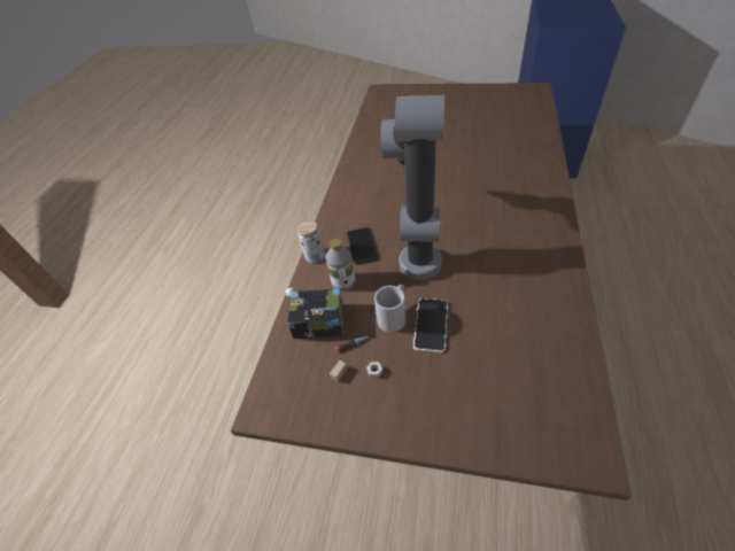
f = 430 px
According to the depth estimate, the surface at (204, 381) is 212.1 cm from the camera.
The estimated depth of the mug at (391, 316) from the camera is 104.1 cm.
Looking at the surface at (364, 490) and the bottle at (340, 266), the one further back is the surface at (364, 490).
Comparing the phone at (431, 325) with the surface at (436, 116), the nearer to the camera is the surface at (436, 116).
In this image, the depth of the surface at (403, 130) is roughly 89.0 cm.
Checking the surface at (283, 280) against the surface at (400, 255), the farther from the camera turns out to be the surface at (283, 280).
